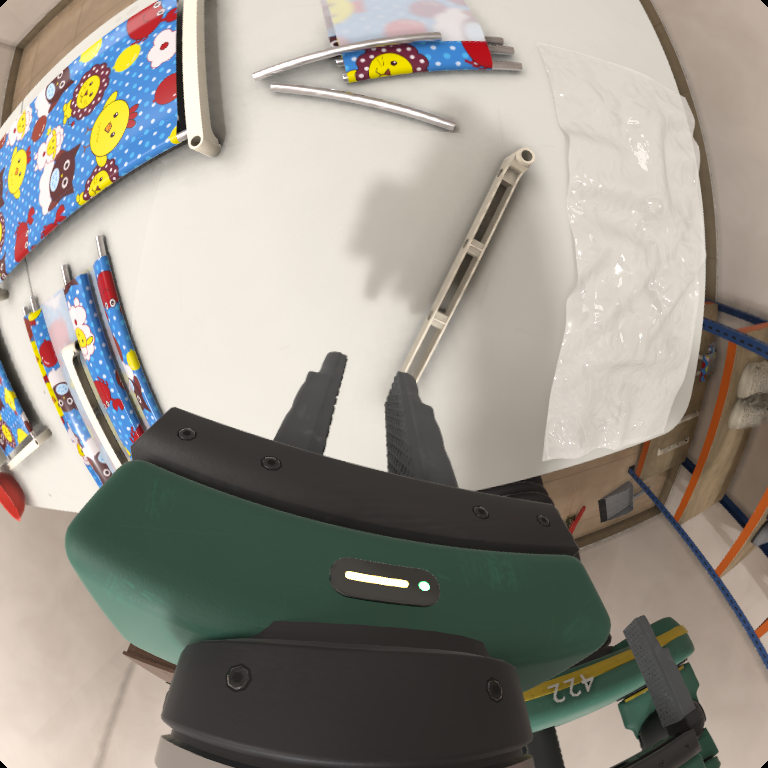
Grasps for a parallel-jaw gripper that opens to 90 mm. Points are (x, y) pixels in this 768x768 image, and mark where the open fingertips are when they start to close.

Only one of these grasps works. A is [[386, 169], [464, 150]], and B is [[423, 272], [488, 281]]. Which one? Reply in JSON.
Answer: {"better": "B", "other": "misses"}

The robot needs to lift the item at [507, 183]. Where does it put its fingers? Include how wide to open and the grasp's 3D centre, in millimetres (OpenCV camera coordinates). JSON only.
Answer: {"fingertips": [[444, 253], [483, 273]], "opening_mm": 39, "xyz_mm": [69, -104, 260]}

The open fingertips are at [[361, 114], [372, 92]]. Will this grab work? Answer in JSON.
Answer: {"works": true}

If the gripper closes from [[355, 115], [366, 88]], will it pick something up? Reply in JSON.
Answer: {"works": true}

